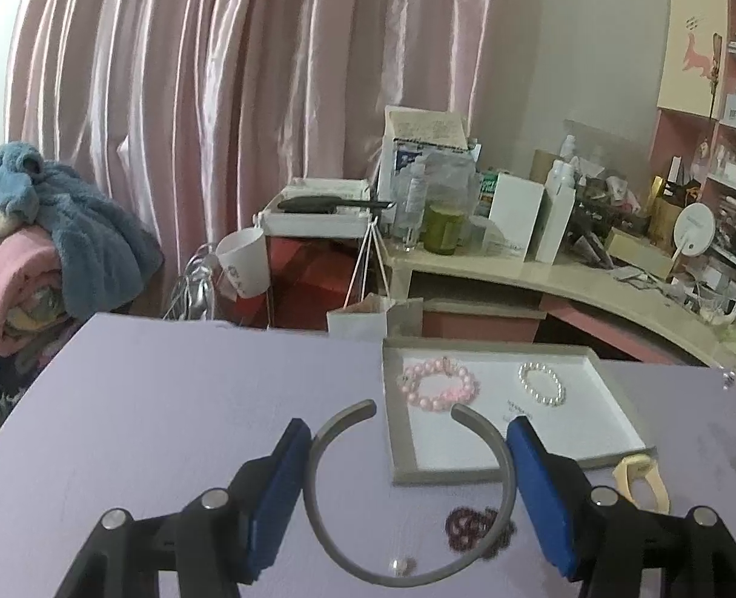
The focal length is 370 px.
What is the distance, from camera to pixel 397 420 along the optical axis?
358mm

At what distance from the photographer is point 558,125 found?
0.967 meters

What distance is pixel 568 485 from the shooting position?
6.8 cm

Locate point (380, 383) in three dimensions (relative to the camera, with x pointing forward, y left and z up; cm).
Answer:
(41.1, -1.3, -9.4)

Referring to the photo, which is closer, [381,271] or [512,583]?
[512,583]

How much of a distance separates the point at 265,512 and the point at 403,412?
0.314 metres

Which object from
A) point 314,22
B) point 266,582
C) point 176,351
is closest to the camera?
point 266,582

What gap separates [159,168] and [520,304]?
1064mm

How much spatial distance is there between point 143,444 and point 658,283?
1182 millimetres

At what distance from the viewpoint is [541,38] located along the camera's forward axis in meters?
0.834

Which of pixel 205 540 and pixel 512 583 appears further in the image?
pixel 512 583

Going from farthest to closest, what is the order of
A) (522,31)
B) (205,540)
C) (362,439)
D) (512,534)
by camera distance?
(522,31) > (362,439) > (512,534) > (205,540)

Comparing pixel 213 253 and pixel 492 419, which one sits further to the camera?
pixel 213 253

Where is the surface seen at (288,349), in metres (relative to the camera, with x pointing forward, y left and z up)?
(0.452, 0.100, -0.061)

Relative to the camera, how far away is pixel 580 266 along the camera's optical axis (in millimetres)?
869

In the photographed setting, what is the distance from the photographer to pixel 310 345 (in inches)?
18.25

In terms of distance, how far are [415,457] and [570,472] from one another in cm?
27.1

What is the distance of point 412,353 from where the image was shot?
0.447 meters

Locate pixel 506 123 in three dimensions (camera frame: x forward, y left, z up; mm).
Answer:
(979, -397, 538)

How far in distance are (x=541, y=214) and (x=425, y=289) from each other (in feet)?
1.139

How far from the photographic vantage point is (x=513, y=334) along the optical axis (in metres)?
0.846

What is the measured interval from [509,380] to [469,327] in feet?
1.345

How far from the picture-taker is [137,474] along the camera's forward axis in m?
0.270
